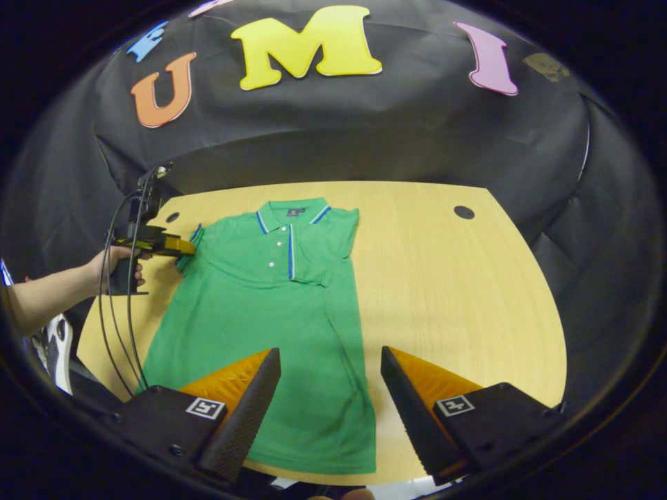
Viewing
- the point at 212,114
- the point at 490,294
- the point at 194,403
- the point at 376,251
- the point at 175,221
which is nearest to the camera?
the point at 194,403

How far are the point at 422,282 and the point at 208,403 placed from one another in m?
0.333

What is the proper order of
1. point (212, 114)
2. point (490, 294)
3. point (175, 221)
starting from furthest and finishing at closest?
point (175, 221)
point (212, 114)
point (490, 294)

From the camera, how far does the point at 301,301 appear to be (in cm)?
32.6

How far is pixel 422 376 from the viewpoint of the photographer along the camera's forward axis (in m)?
0.096

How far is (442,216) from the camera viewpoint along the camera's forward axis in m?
0.461

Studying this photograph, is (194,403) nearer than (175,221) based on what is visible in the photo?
Yes

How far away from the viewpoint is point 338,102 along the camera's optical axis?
0.417 metres

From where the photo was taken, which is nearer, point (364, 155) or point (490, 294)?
point (490, 294)

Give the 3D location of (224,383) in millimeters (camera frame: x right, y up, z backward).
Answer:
(-56, -78, -86)

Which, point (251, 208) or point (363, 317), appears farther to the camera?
point (251, 208)

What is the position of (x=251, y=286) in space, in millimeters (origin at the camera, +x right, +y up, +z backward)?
(-137, -69, -353)

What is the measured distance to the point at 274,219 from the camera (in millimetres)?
495

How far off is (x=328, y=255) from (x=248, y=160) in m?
0.435

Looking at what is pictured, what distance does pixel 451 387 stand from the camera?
0.078m

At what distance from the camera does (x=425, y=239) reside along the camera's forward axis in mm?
409

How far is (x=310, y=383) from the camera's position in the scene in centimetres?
22.6

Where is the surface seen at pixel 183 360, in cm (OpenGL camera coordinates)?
(-23.0, -19.2, -24.3)

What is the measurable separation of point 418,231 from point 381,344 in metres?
0.270

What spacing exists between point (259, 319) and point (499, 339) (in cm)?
36.2

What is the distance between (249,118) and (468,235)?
0.622 metres

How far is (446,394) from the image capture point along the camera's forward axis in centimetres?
7.2

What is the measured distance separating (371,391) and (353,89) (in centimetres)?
63.5
